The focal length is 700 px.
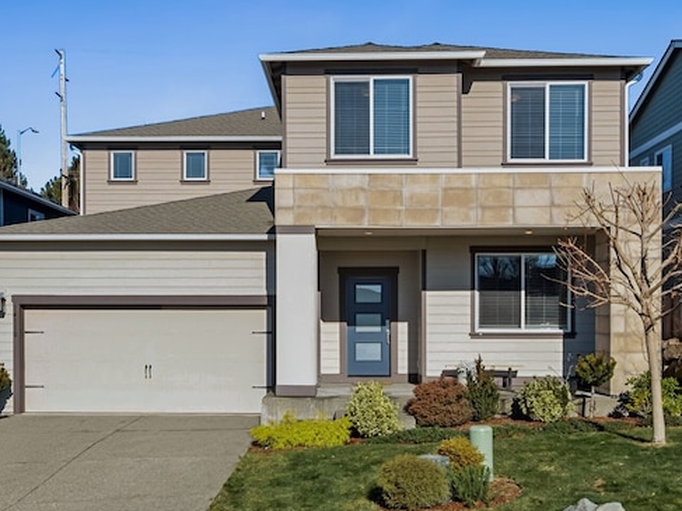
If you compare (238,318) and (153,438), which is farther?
(238,318)

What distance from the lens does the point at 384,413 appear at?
10.4 meters

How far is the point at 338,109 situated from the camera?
12.6m

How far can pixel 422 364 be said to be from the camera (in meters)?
13.5

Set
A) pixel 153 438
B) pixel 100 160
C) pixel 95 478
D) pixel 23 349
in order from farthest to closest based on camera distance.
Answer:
1. pixel 100 160
2. pixel 23 349
3. pixel 153 438
4. pixel 95 478

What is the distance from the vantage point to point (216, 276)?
13.2 meters

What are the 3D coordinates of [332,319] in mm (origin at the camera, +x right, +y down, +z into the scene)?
(-167, 1283, 13994)

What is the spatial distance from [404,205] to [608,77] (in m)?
4.73

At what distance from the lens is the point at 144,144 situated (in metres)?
21.3

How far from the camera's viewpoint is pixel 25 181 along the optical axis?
42.5 metres

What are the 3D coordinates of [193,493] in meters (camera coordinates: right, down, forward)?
(-1.74, 2.81, 8.27)

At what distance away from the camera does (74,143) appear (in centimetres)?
2132

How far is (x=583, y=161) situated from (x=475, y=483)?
25.0 feet

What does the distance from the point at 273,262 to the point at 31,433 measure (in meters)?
5.02

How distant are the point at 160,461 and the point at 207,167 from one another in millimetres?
12971

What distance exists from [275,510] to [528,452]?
3478 millimetres

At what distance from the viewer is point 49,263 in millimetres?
13194

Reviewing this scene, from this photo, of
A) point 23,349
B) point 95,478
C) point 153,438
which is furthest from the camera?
point 23,349

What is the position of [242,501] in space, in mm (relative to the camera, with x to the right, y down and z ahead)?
(-1102, 2772, 7866)

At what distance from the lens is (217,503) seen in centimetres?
786

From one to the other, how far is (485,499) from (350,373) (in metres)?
6.73

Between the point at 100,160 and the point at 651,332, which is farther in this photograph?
the point at 100,160
